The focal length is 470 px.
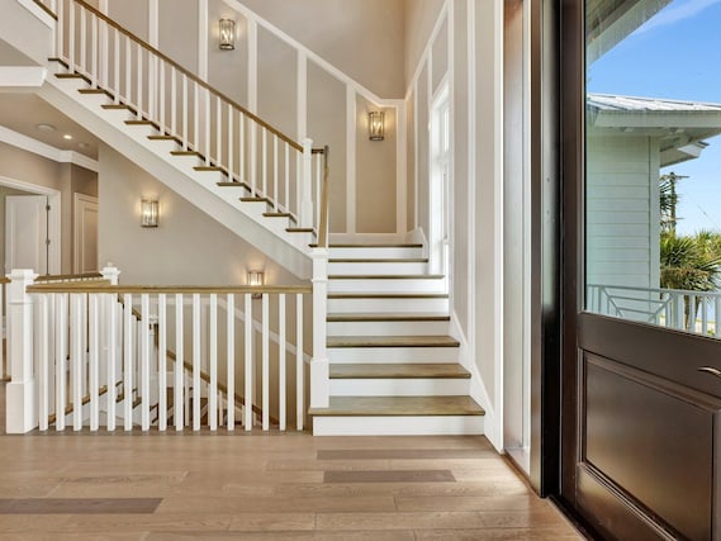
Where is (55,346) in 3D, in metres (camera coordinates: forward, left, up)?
(3.09, 2.07, -0.52)

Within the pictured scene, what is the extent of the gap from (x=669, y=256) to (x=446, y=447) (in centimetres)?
166

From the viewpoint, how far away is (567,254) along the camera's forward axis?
214 centimetres

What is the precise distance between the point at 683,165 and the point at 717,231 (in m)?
0.25

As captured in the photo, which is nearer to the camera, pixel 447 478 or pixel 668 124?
pixel 668 124

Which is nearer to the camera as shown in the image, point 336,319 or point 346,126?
point 336,319

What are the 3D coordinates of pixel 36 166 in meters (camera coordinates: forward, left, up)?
(6.76, 4.83, 1.55)

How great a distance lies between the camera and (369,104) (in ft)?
20.9

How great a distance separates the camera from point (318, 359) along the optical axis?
9.94 feet

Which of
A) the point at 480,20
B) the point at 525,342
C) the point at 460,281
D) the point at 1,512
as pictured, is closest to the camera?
the point at 1,512

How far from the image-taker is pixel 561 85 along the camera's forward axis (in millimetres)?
2165

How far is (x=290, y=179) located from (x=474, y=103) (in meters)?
2.94

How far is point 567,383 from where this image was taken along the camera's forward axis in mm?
2144

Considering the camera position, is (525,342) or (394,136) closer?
(525,342)

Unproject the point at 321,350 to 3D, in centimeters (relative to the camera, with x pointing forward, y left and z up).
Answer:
(304, 26, -52)

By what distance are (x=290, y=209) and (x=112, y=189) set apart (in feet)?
8.23

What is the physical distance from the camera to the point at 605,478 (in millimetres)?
1891

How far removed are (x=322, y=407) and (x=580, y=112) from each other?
7.13ft

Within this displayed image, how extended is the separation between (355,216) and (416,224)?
112 centimetres

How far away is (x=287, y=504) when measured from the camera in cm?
208

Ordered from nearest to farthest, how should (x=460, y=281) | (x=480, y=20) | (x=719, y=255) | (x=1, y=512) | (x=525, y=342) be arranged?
(x=719, y=255), (x=1, y=512), (x=525, y=342), (x=480, y=20), (x=460, y=281)

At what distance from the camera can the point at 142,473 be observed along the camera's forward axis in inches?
92.1

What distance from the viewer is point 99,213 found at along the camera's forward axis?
19.9ft
